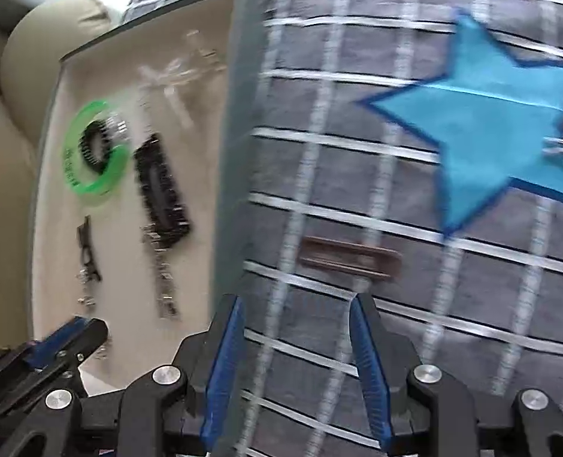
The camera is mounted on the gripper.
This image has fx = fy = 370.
Input: So how far away from us is the grey checked quilt at pixel 484,343 in this picture?
A) 54.8 cm B) 29.4 cm C) 8.5 cm D) 15.8 cm
Output: D) 15.8 cm
Input: Is the brown flat clip at pixel 349,257 nearer than 10 cm to the camera or not?
A) No B) Yes
Output: A) No
Input: Of the surface at 442,355 and the surface at 239,156, which one is farther from the camera?
A) the surface at 239,156 B) the surface at 442,355
Output: A) the surface at 239,156
Input: How far does the camera sit from the surface at 176,305?
A) 36.9 cm B) 23.3 cm C) 58.4 cm
Output: B) 23.3 cm
Input: the camera and the surface at 68,0 less than 100 cm apart?
A) Yes B) No
Output: A) Yes
Input: Say the depth of the surface at 487,418.
A) 9.0 cm B) 12.7 cm C) 17.8 cm D) 6.4 cm
Output: D) 6.4 cm
Input: How far is the surface at 179,320 from where the picture was taken?
A) 46.5 cm B) 66.0 cm C) 23.2 cm D) 32.8 cm
Output: C) 23.2 cm
Input: How far off is the surface at 375,103 from whoever took this picture?
A) 19.0 cm B) 9.2 cm
Output: A) 19.0 cm
